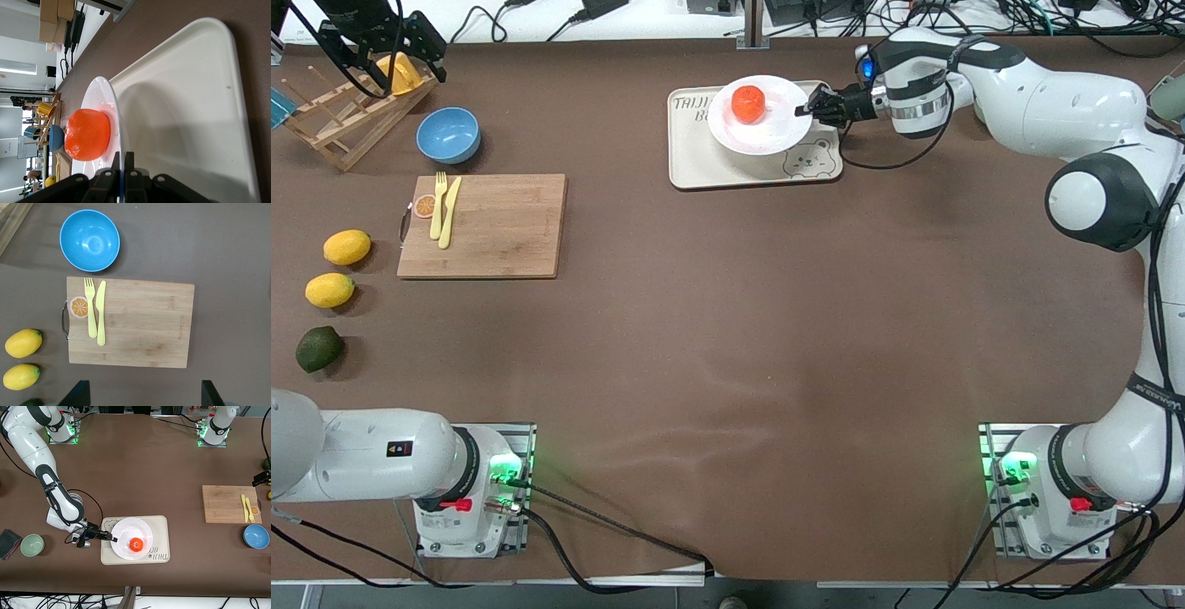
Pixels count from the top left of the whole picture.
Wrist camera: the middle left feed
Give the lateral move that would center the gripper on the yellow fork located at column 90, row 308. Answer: Relative to the jaws, the side-to-side position of the yellow fork located at column 90, row 308 is 164 millimetres to the left.
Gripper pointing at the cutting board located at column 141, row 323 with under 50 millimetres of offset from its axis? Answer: yep
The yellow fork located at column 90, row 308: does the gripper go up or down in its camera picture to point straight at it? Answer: Judging by the wrist camera, the tool tip reaches alignment with the yellow fork located at column 90, row 308 by moving up.
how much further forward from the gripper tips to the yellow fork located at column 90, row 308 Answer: The along-axis distance from the fingertips to the yellow fork located at column 90, row 308 works out to 329 millimetres.
